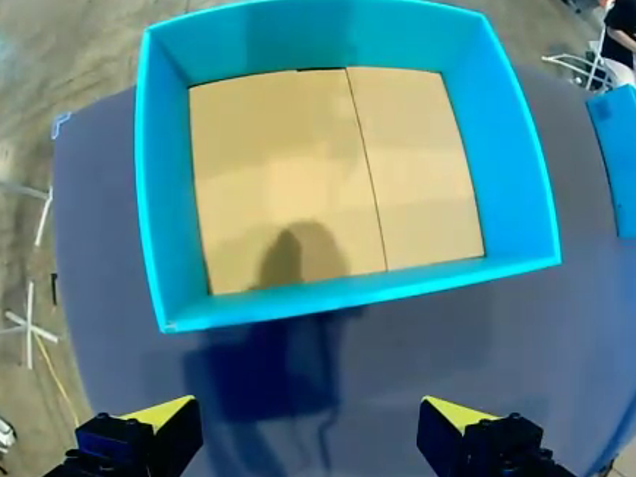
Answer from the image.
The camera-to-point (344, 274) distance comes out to 35.8 centimetres.
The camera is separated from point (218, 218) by 35.1 centimetres.
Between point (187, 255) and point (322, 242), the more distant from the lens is point (322, 242).
